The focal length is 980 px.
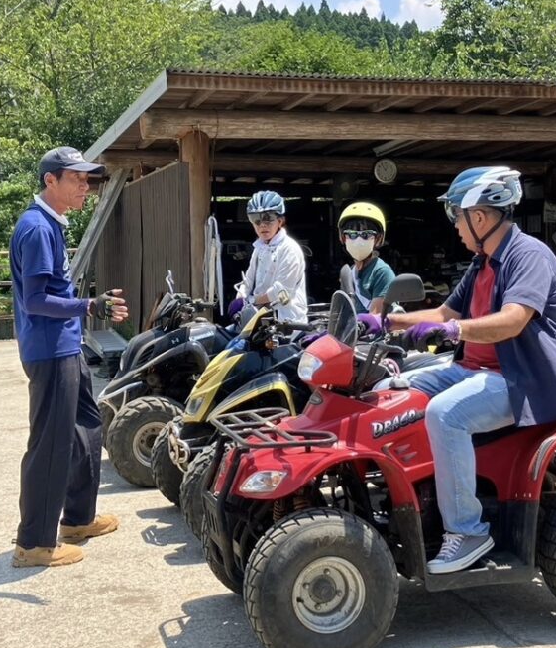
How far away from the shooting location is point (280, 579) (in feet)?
11.0

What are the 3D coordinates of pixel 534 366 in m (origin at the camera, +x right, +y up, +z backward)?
(0.95, -0.16, -3.61)

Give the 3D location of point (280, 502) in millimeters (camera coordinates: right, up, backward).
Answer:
(12, -678, -3740)

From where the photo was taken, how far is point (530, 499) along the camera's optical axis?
369 centimetres

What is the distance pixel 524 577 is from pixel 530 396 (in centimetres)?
69

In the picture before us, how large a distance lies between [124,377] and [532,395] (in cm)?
368

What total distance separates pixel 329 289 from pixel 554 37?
11111 mm

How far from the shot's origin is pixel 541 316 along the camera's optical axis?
365 centimetres

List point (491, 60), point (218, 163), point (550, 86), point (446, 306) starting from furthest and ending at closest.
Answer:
point (491, 60)
point (218, 163)
point (550, 86)
point (446, 306)

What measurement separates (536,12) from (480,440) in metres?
22.6

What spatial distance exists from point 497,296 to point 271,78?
5.33m

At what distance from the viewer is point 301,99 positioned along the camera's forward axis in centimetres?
905

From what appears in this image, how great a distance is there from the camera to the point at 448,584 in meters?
3.61

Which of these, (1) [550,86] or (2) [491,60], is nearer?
(1) [550,86]

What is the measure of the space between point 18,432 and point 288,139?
4681 mm

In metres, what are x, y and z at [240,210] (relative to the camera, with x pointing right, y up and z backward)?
(-0.61, 1.85, -15.94)

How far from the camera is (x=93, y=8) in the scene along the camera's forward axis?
1026 inches

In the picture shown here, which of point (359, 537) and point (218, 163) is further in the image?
point (218, 163)

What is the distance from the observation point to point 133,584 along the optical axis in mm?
4609

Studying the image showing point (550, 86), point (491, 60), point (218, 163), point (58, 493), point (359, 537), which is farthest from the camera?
point (491, 60)

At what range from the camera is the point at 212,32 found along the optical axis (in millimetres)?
33546

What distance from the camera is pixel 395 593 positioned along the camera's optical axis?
352 cm

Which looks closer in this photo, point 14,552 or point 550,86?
point 14,552
